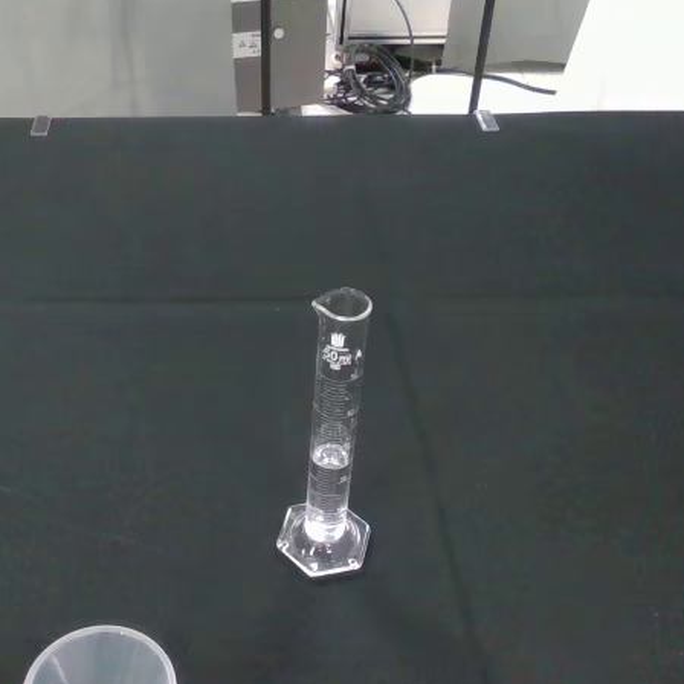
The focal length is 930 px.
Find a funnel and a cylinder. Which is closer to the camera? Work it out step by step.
Funnel: pixel (98, 671), depth ≈ 40.4 cm
Cylinder: pixel (333, 435), depth ≈ 53.5 cm
Depths: 40.4 < 53.5
Closer: funnel
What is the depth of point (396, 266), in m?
0.848
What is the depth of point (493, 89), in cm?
227.9
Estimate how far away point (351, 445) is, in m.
0.550
